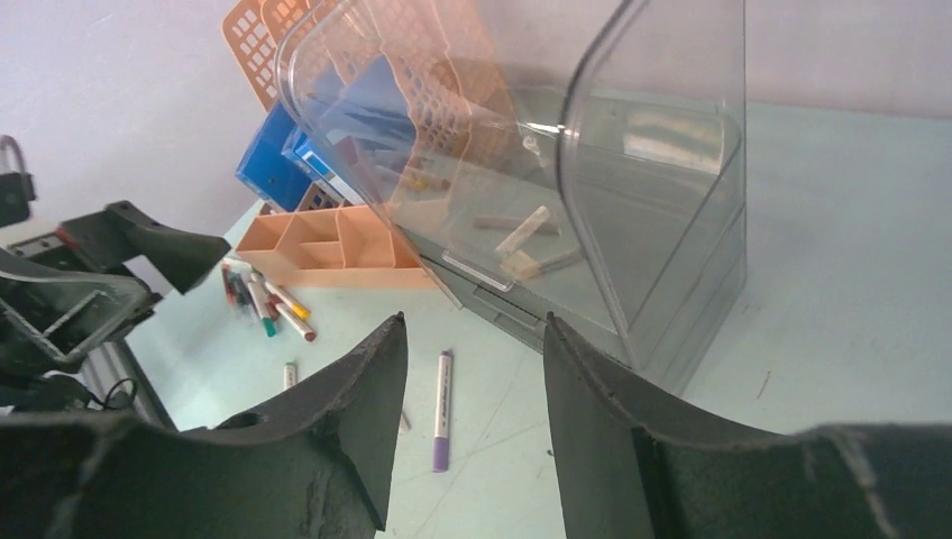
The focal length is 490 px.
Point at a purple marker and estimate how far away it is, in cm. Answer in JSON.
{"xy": [441, 437], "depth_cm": 46.2}
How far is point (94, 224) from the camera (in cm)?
41.0
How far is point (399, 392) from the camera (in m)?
0.130
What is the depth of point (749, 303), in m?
0.422
